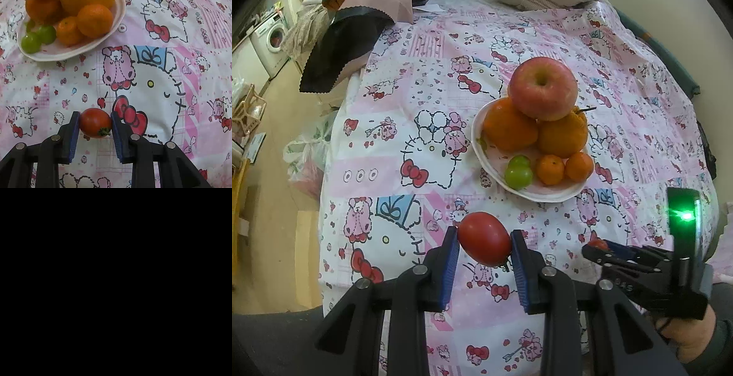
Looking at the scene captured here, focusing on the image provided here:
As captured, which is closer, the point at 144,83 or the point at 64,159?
the point at 64,159

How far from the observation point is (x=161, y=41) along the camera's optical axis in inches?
6.38

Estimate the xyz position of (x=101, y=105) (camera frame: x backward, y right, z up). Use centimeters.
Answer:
(-15.4, -1.8, -1.5)

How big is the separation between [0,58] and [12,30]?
2.89 inches

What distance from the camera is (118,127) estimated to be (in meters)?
0.098

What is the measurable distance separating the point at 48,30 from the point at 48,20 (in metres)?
0.026

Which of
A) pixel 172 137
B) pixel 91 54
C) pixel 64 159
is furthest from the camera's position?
pixel 91 54

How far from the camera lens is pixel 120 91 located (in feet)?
0.509

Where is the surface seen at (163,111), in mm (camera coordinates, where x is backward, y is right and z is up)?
(-145, 61, -23)

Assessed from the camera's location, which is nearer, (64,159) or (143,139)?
(64,159)

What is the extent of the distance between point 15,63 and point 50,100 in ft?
0.359

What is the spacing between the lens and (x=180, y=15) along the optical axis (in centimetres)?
16.3

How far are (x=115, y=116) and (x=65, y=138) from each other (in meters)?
0.052

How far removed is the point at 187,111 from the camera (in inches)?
5.59

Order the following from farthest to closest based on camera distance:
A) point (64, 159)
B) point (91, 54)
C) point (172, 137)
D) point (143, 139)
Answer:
point (91, 54) > point (172, 137) > point (143, 139) > point (64, 159)

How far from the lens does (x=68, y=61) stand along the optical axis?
161 millimetres

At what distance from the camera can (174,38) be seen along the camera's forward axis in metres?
0.161

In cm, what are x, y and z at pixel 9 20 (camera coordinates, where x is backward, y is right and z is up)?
(-17.1, -26.1, 18.5)

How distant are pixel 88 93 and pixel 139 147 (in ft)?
0.341

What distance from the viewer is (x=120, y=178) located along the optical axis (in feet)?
0.429

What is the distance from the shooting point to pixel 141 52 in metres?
0.159

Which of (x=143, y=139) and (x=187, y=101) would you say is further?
(x=187, y=101)

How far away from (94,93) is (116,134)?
7.8cm
